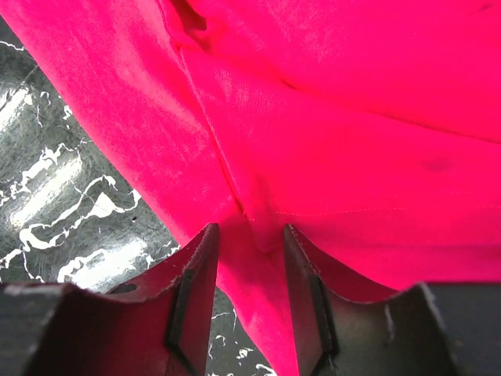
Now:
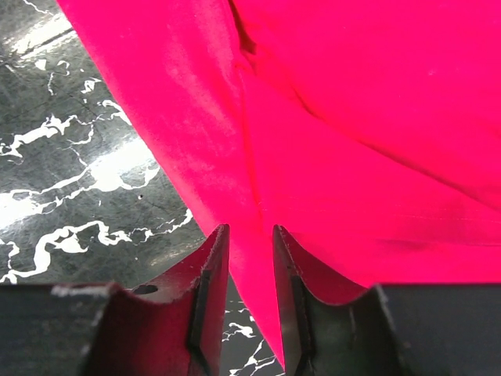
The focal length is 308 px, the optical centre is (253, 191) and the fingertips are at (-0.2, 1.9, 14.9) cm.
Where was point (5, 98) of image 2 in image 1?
[8, 138]
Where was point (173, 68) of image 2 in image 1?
[124, 70]
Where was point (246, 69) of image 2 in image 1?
[192, 47]
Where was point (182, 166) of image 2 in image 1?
[144, 176]
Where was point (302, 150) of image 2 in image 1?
[283, 134]
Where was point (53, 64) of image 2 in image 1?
[37, 97]
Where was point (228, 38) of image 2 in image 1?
[162, 17]
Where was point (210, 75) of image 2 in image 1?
[162, 67]
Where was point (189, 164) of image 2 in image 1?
[151, 173]
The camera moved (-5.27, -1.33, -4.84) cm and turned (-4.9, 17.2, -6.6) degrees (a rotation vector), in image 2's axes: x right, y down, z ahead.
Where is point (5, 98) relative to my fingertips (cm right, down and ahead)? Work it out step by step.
Same point in image 1: (8, 138)
Lens distortion: small
With the camera's turn undone = (8, 138) rotated by (4.9, -17.2, 6.6) degrees = (-196, 37)
Disparity in x = -196 - 5 = -201 px
Pixels from centre = -196 - 253 = -449 px
Depth = (focal length × move right - pixels from centre × move ahead) / disparity = (308 × (-5.27) - (-449) × (-4.84)) / (-201) = (-1623.16 - 2173.16) / (-201) = -3796.32 / (-201) = 18.9 cm
Right of the camera ≈ -15.5 cm
Down from the camera ≈ -5.8 cm
From the fingertips = (right, down, depth) - fingertips = (-15.5, -5.8, 18.9) - (-0.2, 1.9, 14.9) = (-15.3, -7.7, 4.0) cm
Between the fingers? no
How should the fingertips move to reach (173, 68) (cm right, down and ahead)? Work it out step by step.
Same point in image 1: (124, 70)
Lens distortion: small
With the camera's turn undone = (124, 70) rotated by (4.9, -17.2, 6.6) degrees = (7, -14)
Disparity in x = 7 - 173 = -166 px
Pixels from centre = 7 - 253 = -246 px
Depth = (focal length × move right - pixels from centre × move ahead) / disparity = (308 × (-5.27) - (-246) × (-4.84)) / (-166) = (-1623.16 - 1190.64) / (-166) = -2813.8 / (-166) = 17.0 cm
Right of the camera = (x - centre x) × depth / focal length = (173 - 253) × 17.0 / 308 = -4.4 cm
Down from the camera = (y - centre y) × depth / focal length = (68 - 191) × 17.0 / 308 = -6.8 cm
From the fingertips = (right, down, depth) - fingertips = (-4.4, -6.8, 17.0) - (-0.2, 1.9, 14.9) = (-4.2, -8.7, 2.1) cm
Between the fingers? no
